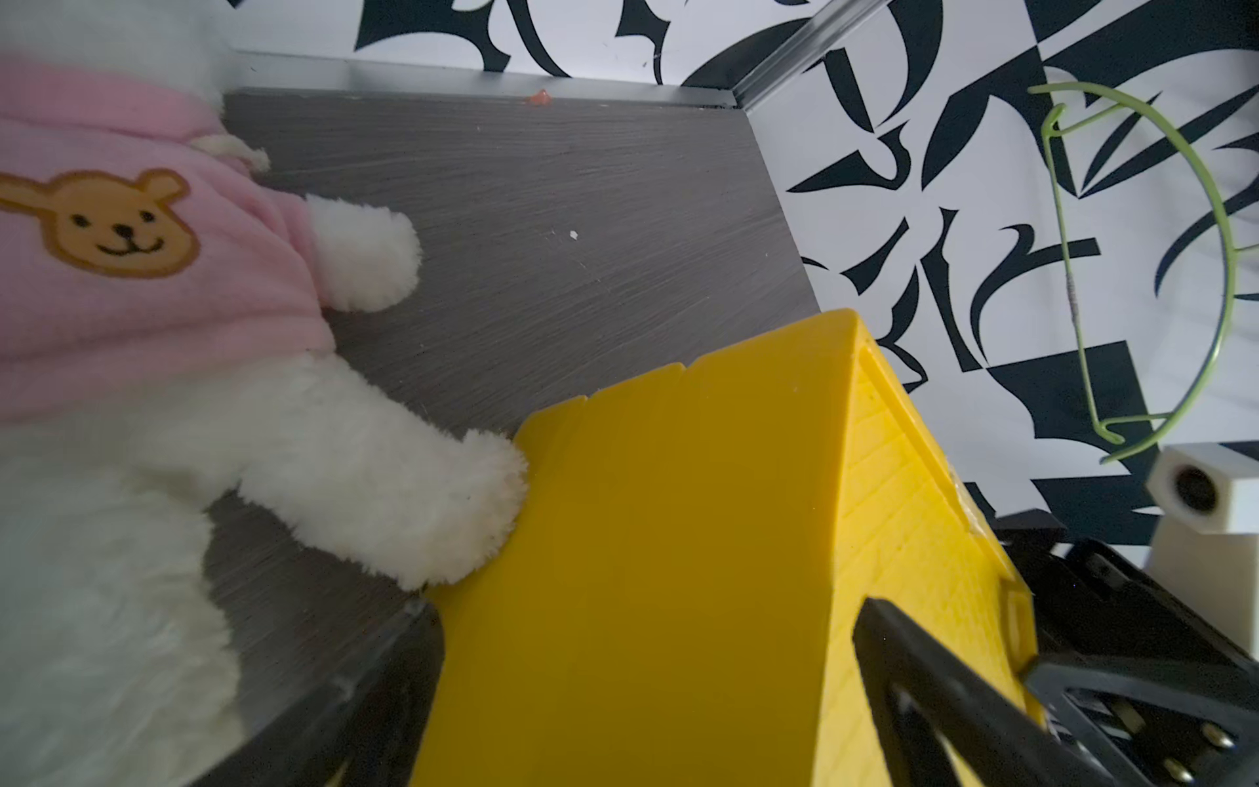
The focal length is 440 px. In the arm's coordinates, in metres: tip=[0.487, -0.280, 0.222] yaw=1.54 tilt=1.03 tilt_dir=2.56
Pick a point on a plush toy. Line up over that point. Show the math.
Plush toy: pixel (171, 286)
Spot straight below the gripper: (444, 591)
Offset right in the picture: about -0.104 m
Offset up in the picture: about 0.088 m
Picture right, in the arm's axes = (cos(yaw), sin(yaw)) = (cos(1.54), sin(1.54)) = (0.031, 1.000)
Picture up, in the arm's axes = (-sin(yaw), cos(yaw)) = (-1.000, 0.031)
Move = offset right * picture right + offset up * picture up = -0.104 * (0.031, 1.000) + 0.088 * (-1.000, 0.031) = (-0.091, -0.101) m
New position = tip + move = (0.487, -0.280) + (-0.091, -0.101) = (0.396, -0.381) m
Distance to move = sqrt((-0.091)^2 + (-0.101)^2) = 0.136 m
Lined up before moving (within 0.02 m)? 0.136 >= 0.02, so no
